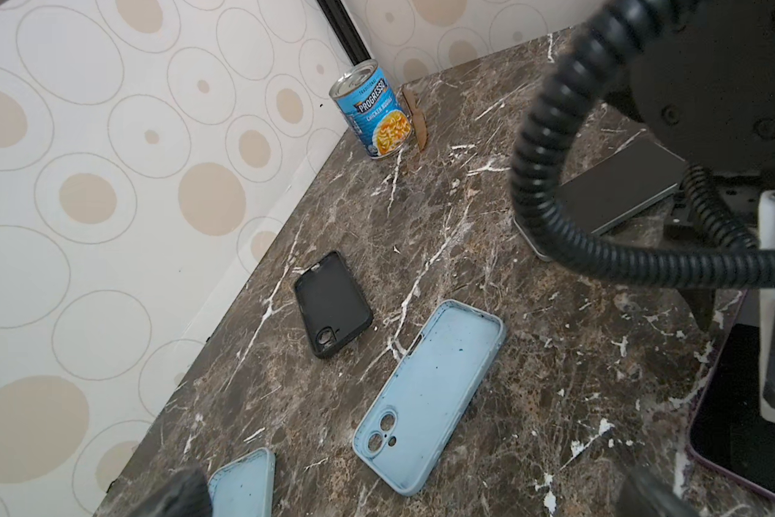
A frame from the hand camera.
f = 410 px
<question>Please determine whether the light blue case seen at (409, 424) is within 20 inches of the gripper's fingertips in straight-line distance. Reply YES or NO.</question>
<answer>YES.</answer>
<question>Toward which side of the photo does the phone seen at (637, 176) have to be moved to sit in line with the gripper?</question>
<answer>Left.</answer>
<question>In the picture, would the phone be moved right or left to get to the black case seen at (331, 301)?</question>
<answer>Left.</answer>
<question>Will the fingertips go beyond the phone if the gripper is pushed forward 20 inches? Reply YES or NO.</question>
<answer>YES.</answer>
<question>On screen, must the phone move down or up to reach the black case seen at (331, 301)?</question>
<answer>Down.</answer>
